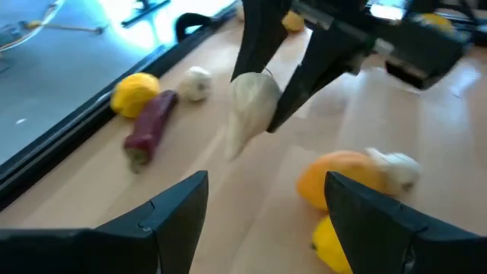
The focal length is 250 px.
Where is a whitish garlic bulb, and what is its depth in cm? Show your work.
Location: (254, 87)
Endpoints: (229, 115), (271, 117)
Size in pixels = sqrt((271 - 229)^2 + (117 - 115)^2) = 42 px
Actual size: about 2.9 cm
Distance from the camera = focal length * actual size / size in pixels = 250 * 2.9 / 42 = 17.3 cm
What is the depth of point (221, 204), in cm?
25.3
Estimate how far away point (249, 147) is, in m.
0.302
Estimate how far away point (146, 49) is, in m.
2.169
